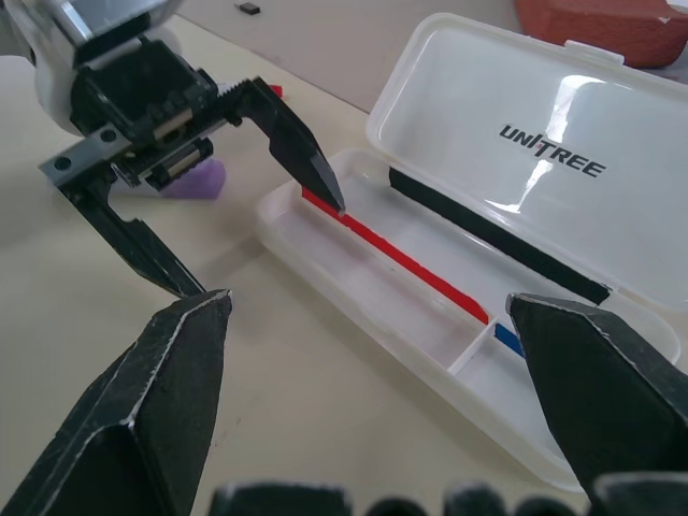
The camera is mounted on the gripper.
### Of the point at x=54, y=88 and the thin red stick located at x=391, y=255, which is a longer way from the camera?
the thin red stick located at x=391, y=255

